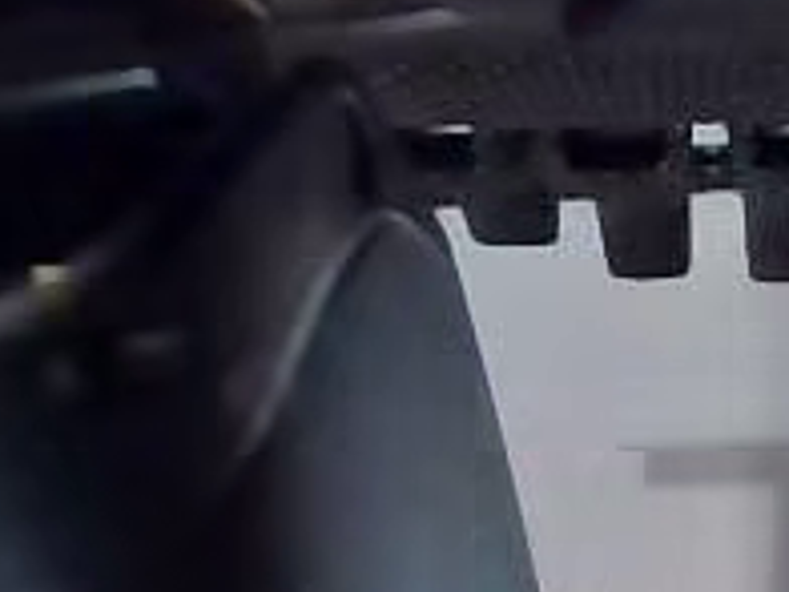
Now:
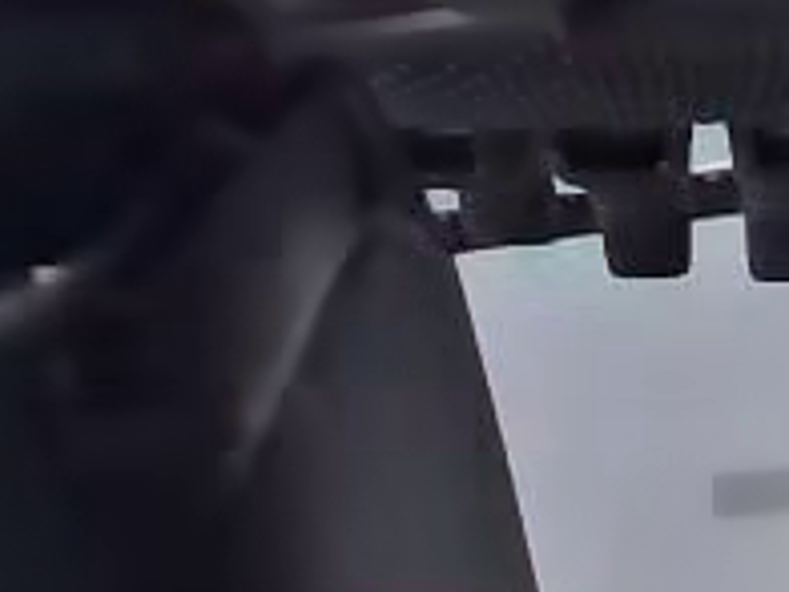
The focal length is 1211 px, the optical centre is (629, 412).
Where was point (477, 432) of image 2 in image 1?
on the gripper
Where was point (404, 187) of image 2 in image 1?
on the gripper
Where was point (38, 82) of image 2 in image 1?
on the gripper
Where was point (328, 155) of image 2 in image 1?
on the gripper
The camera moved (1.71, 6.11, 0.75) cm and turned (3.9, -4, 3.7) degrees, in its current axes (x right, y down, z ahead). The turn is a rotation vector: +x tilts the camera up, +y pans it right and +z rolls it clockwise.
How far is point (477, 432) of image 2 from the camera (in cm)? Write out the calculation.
Same point in image 1: it moves with the camera, so can't triangulate
Depth ≈ 7.6 cm
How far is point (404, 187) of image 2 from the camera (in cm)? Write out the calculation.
Same point in image 1: it moves with the camera, so can't triangulate
Depth ≈ 6.8 cm
